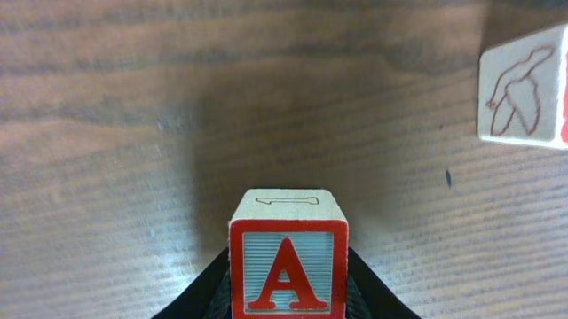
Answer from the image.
Question: Tell me the distance from the viewpoint to the spot at pixel x=298, y=151.
A: 10.0 centimetres
B: 18.1 centimetres
C: 5.6 centimetres
Answer: A

Question: what is distance of the spot at pixel x=87, y=300 to the camera
A: 5.4 centimetres
B: 10.7 centimetres
Answer: B

Question: Which is closest to the camera between the spot at pixel x=525, y=140 and the spot at pixel x=151, y=240?
A: the spot at pixel x=525, y=140
B: the spot at pixel x=151, y=240
Answer: A

